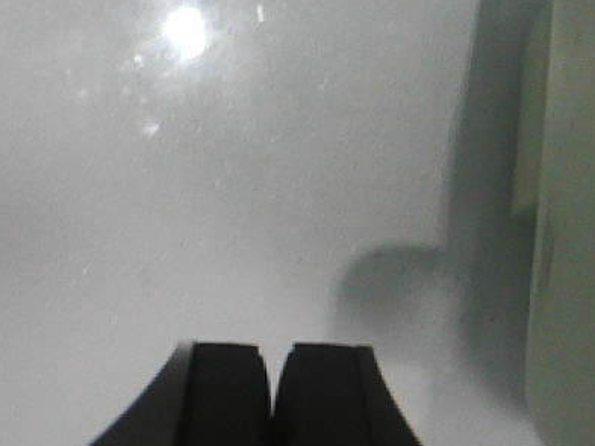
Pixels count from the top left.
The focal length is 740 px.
The distance from the camera to the point at (227,213) is 0.299 m.
As far as I can tell, the point at (259,165) is 0.306 m from the camera.
As far as I can tell, the point at (80,269) is 0.284 m from the camera.
In this photo, of the point at (503,168) and the point at (50,342), the more distant one is the point at (503,168).
From where the picture was taken, the point at (59,219) is about 0.287 m away.
